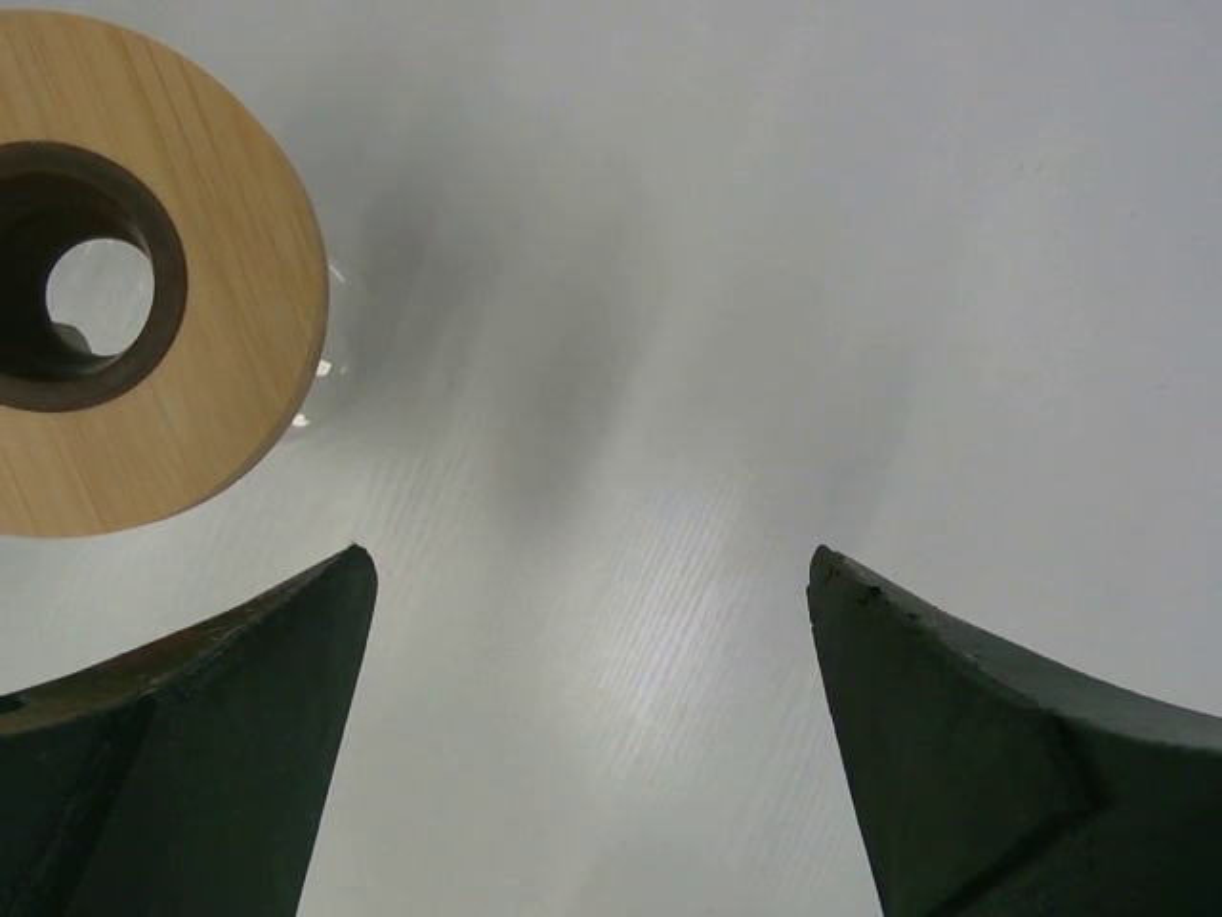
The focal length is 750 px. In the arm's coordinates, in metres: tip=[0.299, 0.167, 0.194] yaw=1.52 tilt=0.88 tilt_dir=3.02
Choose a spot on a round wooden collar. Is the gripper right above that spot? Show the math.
Round wooden collar: at (125, 144)
Where the gripper would land: (559, 512)
Error right in the image ~ -0.106 m
Error up in the image ~ 0.093 m
Image right, in the arm's axes = (cos(yaw), sin(yaw)) = (cos(1.52), sin(1.52)) = (0.051, 0.999)
Image up, in the arm's axes = (-sin(yaw), cos(yaw)) = (-0.999, 0.051)
Move = error right * image right + error up * image up = -0.106 * (0.051, 0.999) + 0.093 * (-0.999, 0.051) = (-0.098, -0.101) m
Target = tip + move = (0.299, 0.167) + (-0.098, -0.101) = (0.201, 0.066) m
Distance to move = sqrt((-0.098)**2 + (-0.101)**2) = 0.141 m
Lined up (within 0.02 m)? 0.141 >= 0.02, so no
